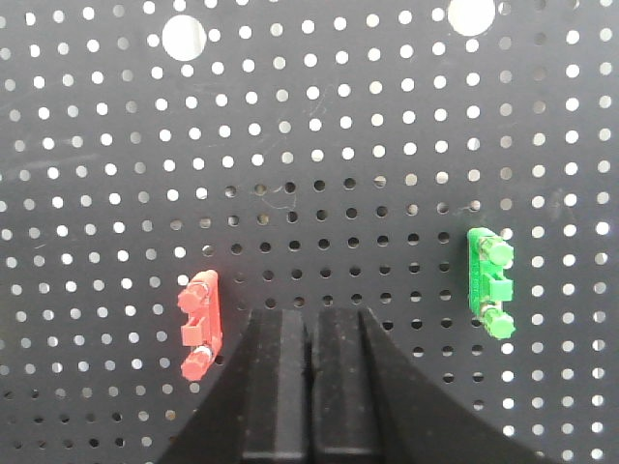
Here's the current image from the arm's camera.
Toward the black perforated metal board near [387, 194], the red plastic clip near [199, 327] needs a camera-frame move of 3.8 inches to the right, 2.6 inches up and 0.8 inches forward.
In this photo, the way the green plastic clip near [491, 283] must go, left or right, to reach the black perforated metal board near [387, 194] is left.
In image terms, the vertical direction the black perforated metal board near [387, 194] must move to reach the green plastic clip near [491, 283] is down.
